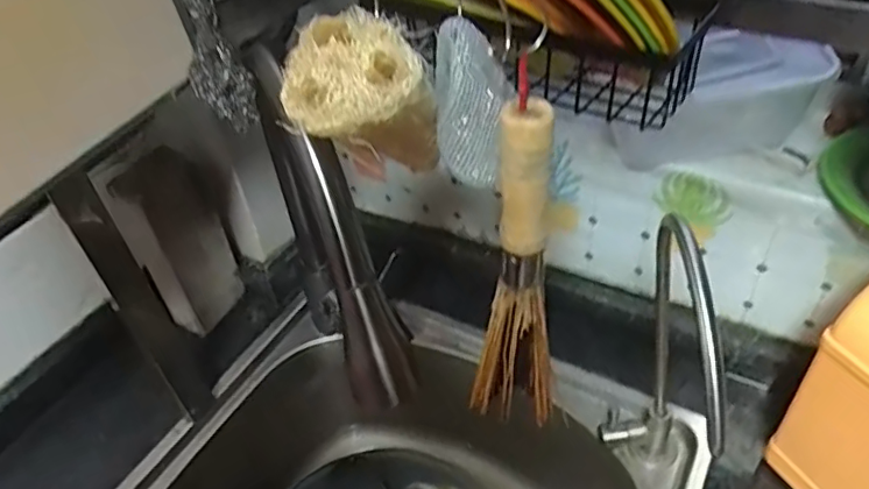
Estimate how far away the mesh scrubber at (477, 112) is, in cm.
37.3
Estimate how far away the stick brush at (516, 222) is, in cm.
42.2
